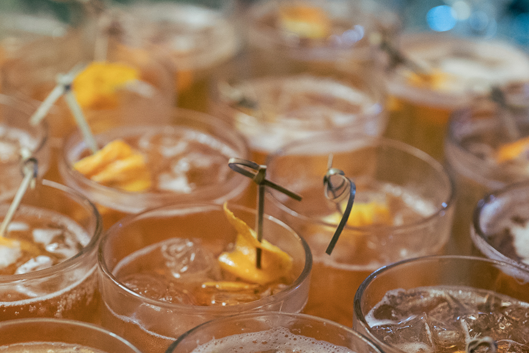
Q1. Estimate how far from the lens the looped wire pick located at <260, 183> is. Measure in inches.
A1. 22.2 in

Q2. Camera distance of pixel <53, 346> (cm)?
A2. 52.0 cm

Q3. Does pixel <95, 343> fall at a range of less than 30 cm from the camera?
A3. No

